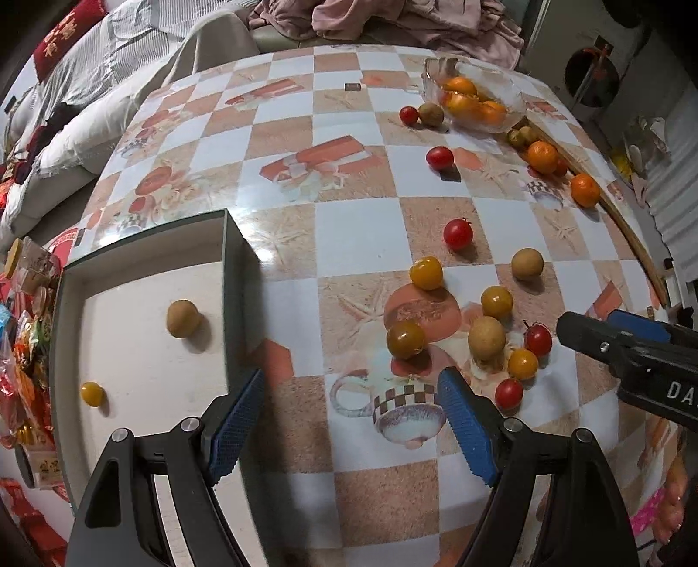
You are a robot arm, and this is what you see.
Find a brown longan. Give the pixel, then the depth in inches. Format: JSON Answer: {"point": [183, 319], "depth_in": 5.8}
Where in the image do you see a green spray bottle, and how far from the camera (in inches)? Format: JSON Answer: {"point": null, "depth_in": null}
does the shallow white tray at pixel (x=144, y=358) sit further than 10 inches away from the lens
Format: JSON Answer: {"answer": false}
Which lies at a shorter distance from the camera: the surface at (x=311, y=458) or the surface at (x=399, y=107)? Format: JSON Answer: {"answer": "surface at (x=311, y=458)"}
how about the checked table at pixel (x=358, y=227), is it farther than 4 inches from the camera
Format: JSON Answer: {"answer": true}
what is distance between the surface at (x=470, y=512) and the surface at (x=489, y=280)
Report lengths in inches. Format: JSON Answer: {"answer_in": 6.7}
